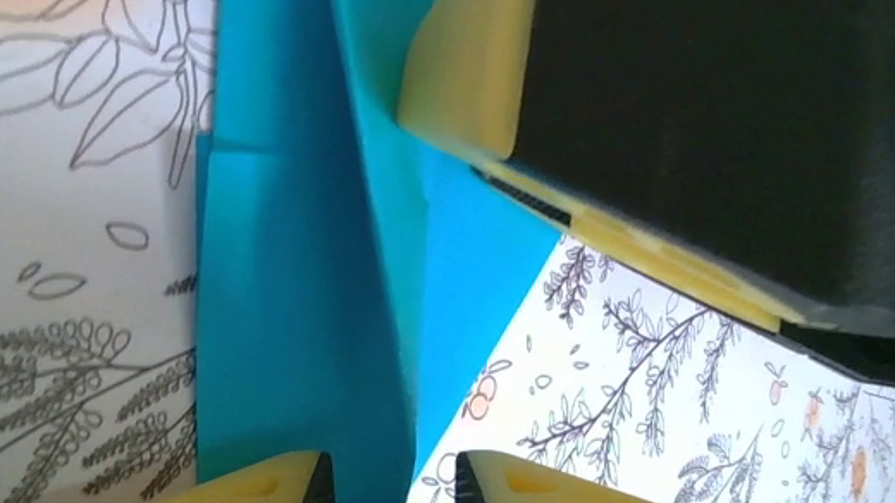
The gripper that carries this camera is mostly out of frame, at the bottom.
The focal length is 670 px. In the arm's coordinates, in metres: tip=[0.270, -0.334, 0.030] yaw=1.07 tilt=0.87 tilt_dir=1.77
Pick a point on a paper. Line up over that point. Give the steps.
Paper: at (293, 304)
Going straight down, the gripper lands at: (357, 466)
Error right in the picture ≈ -0.010 m
Error up in the picture ≈ 0.024 m
Picture right, in the arm's axes = (cos(yaw), sin(yaw)) = (cos(1.07), sin(1.07)) = (0.480, 0.877)
Picture up, in the arm's axes = (-sin(yaw), cos(yaw)) = (-0.877, 0.480)
Move = error right × picture right + error up × picture up = -0.010 × (0.480, 0.877) + 0.024 × (-0.877, 0.480) = (-0.026, 0.003) m
Target = tip + move = (0.270, -0.334) + (-0.026, 0.003) = (0.244, -0.331) m
Length of the move = √((-0.026)² + 0.003²) = 0.026 m
Lined up already (within 0.02 m)? 0.026 ≥ 0.02, so no
